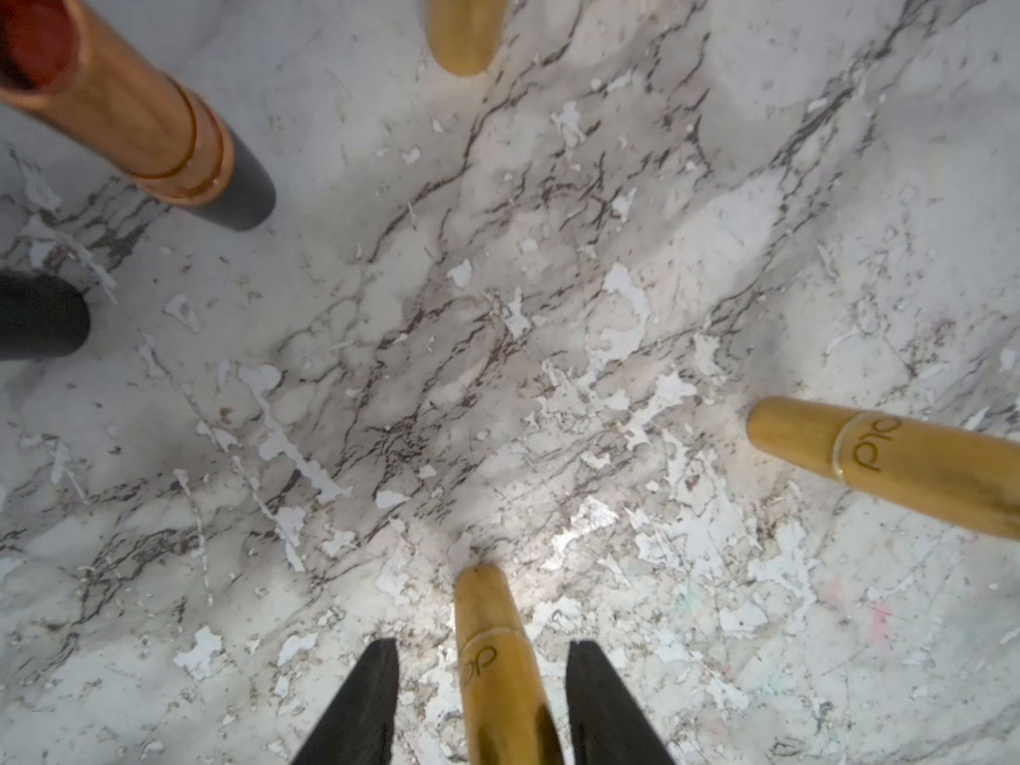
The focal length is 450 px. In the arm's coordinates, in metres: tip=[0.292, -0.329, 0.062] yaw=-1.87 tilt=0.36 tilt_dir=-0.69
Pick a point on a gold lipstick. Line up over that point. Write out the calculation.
Gold lipstick: at (501, 689)
Spot straight below the gripper: (467, 600)
Offset right in the picture ~ 0.005 m
Offset up in the picture ~ -0.005 m
Picture right, in the arm's axes = (cos(yaw), sin(yaw)) = (cos(-1.87), sin(-1.87)) = (-0.295, -0.956)
Picture up, in the arm's axes = (-sin(yaw), cos(yaw)) = (0.956, -0.295)
Move = offset right * picture right + offset up * picture up = 0.005 * (-0.295, -0.956) + (-0.005) * (0.956, -0.295) = (-0.006, -0.003) m
Target = tip + move = (0.292, -0.329) + (-0.006, -0.003) = (0.286, -0.332) m
Distance to move = sqrt((-0.006)**2 + (-0.003)**2) = 0.007 m
Lined up to begin with (within 0.02 m)? 0.007 < 0.02, so yes
